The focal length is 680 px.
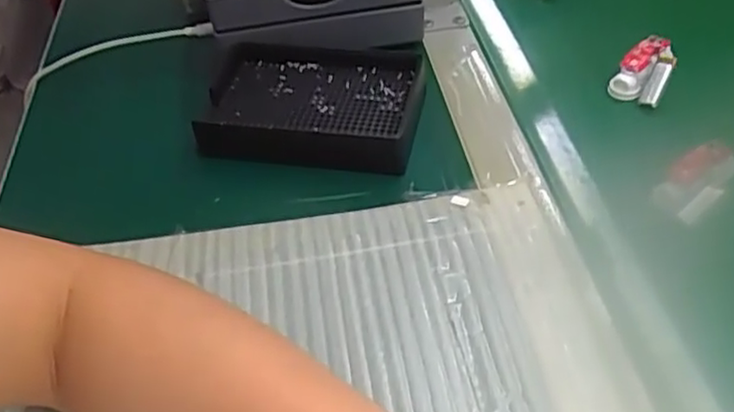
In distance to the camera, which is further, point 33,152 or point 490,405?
point 33,152

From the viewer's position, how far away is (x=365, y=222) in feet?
1.30

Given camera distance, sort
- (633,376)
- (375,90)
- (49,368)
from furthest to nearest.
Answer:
(375,90) > (633,376) > (49,368)

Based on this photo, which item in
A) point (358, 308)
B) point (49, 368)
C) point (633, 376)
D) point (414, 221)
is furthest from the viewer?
point (414, 221)

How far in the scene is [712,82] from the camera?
66.8 cm

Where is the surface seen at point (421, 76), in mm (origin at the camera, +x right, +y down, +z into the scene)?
(36, -87, 458)

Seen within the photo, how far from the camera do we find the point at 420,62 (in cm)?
45.6

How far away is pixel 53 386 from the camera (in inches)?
11.35

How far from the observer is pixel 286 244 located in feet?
1.27

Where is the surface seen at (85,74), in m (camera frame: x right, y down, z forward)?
(-0.216, -0.101, 0.523)

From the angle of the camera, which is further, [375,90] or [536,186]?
[375,90]

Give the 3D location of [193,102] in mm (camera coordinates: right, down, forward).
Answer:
(-133, -79, 522)

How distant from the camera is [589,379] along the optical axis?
12.39 inches

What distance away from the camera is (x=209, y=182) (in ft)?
1.79

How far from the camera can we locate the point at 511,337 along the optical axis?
13.28 inches

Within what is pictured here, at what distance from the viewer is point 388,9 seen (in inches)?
19.05

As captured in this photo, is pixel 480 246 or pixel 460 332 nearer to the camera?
pixel 460 332

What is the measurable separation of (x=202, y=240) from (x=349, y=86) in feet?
0.47

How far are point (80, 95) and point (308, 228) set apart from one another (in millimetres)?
254

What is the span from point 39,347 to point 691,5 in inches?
27.08

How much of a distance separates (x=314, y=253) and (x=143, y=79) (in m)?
0.23

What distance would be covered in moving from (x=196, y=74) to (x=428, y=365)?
30.1 cm

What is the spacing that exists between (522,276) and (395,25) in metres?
0.22
